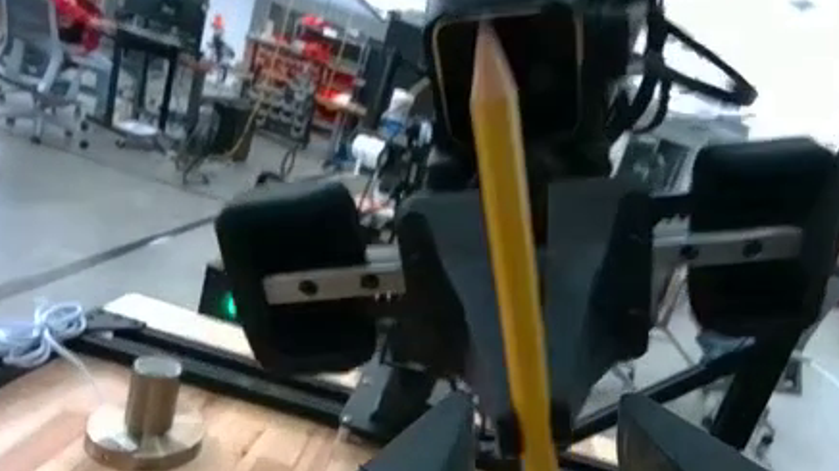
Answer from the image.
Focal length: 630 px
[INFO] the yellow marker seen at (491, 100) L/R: left
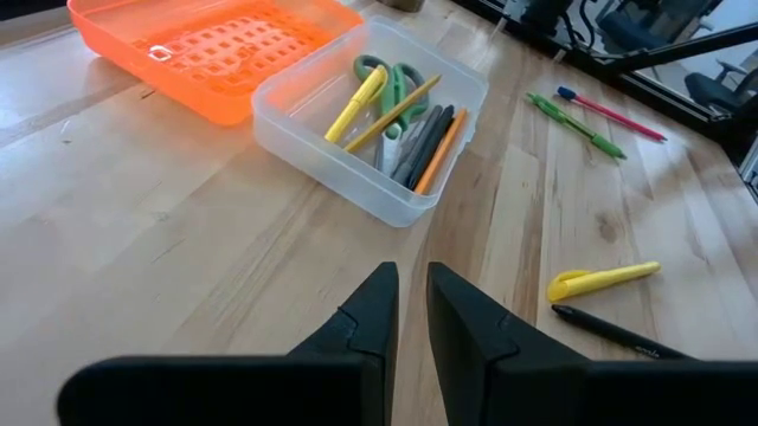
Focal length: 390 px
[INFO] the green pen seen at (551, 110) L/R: right
